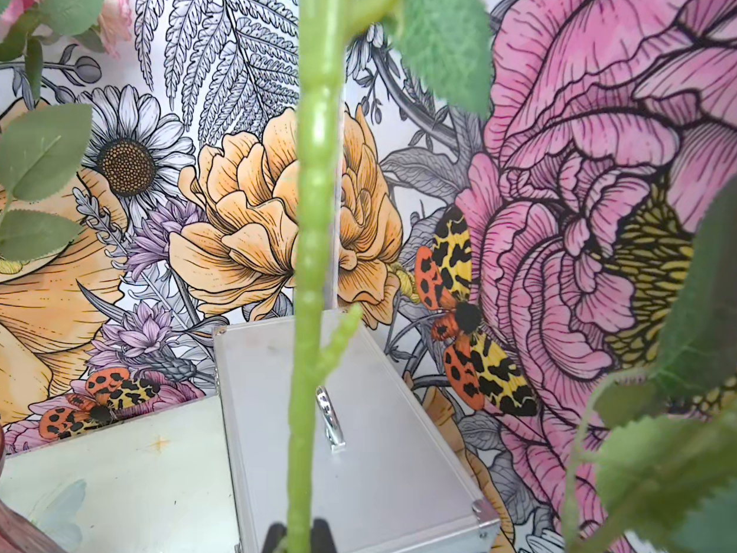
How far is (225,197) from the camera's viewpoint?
45.4 cm

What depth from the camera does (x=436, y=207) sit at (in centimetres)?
35.6

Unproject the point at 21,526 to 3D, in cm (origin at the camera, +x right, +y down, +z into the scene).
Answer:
(-23.4, 15.7, 21.7)

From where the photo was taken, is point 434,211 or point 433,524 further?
point 434,211

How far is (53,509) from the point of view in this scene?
359mm

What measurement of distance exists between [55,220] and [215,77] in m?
0.23

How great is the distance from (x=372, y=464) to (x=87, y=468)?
374 mm

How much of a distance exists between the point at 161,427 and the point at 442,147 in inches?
17.78

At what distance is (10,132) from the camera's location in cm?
20.4

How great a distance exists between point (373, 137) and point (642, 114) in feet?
0.78

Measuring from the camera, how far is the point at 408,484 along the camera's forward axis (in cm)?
26.6

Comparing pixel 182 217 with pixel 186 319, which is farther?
pixel 186 319

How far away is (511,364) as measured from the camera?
31.5 centimetres

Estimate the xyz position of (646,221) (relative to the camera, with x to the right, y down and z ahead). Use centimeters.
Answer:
(13.3, -2.3, 22.8)

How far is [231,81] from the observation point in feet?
1.34

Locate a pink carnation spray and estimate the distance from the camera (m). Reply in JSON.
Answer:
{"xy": [312, 249], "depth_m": 0.068}

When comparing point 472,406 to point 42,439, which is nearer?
point 472,406

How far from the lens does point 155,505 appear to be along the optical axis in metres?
0.38
